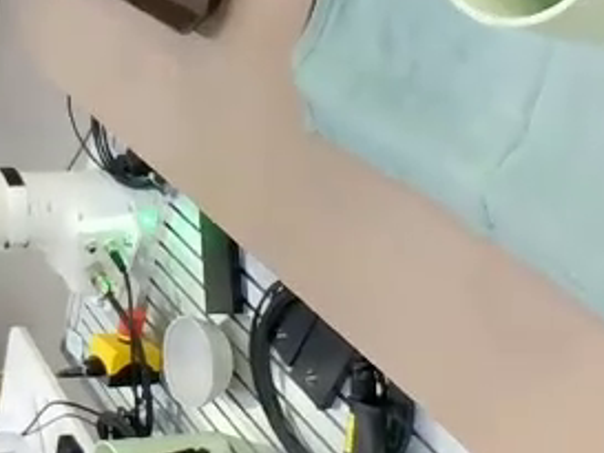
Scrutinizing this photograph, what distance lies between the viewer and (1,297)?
12.176ft

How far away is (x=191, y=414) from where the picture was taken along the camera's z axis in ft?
3.379

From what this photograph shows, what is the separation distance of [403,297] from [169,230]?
1.881 feet

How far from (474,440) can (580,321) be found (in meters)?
0.113

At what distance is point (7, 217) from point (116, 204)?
0.157 m

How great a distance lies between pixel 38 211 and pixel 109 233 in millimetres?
104

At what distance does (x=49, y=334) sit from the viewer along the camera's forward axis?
10.600 feet

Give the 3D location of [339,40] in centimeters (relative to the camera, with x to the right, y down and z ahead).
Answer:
(2.9, -13.2, 56.3)

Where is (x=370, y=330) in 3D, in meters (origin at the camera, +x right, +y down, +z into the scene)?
(0.050, 0.074, 0.575)

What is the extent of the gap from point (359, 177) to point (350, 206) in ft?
0.075

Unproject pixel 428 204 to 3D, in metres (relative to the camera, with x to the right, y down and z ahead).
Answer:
(0.084, -0.015, 0.529)

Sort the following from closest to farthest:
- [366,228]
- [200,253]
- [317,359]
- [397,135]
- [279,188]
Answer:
[397,135], [366,228], [279,188], [317,359], [200,253]

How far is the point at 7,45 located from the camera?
3522 millimetres

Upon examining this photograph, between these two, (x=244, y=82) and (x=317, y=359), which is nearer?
(x=244, y=82)

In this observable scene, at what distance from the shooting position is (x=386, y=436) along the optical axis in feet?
2.388

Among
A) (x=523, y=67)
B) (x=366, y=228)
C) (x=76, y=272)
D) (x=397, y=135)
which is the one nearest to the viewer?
(x=523, y=67)

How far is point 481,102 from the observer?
0.482 m

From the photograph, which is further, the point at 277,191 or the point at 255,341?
the point at 255,341

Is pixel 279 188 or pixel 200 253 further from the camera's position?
pixel 200 253

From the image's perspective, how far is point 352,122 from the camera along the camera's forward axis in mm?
547

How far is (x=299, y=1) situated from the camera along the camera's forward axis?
2.034ft

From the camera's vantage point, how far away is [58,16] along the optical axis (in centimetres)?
98.3

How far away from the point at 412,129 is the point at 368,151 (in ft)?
0.177
